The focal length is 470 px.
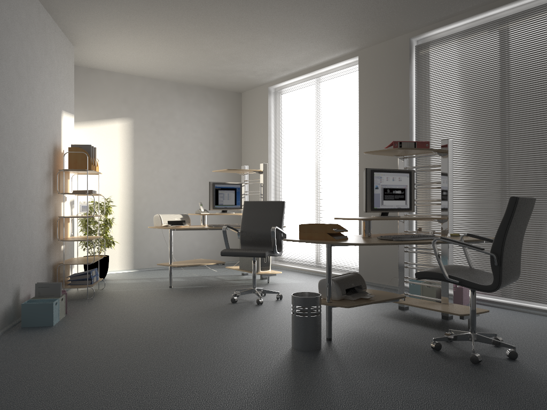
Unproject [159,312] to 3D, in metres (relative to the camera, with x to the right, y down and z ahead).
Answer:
(-1.06, 1.00, 4.42)

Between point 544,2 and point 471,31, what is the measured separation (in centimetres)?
72

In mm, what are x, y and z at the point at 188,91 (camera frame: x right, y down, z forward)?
(-1388, -1870, 7767)

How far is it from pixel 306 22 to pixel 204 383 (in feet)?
13.0

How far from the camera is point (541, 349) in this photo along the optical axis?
3248 millimetres

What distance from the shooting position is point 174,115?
7.62m

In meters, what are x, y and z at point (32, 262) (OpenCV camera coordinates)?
(-2.25, 0.54, 4.43)

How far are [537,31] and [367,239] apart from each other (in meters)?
2.68

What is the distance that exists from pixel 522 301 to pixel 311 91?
4.11 metres

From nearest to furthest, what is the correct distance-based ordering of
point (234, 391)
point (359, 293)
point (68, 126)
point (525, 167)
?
point (234, 391) < point (359, 293) < point (525, 167) < point (68, 126)

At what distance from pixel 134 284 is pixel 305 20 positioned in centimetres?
376

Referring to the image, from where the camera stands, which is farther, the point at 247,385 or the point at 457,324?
the point at 457,324

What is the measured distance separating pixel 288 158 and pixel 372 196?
3.71 metres

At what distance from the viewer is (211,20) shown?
5.09 metres

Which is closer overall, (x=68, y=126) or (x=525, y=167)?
(x=525, y=167)

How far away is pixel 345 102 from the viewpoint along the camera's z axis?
21.5 ft

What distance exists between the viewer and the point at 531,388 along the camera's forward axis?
2556 mm

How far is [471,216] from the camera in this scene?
4.92m

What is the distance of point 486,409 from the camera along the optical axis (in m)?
2.30

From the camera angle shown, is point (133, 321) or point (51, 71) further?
point (51, 71)

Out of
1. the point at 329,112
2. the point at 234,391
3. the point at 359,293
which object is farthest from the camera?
the point at 329,112

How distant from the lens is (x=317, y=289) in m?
5.60

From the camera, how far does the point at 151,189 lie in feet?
24.2
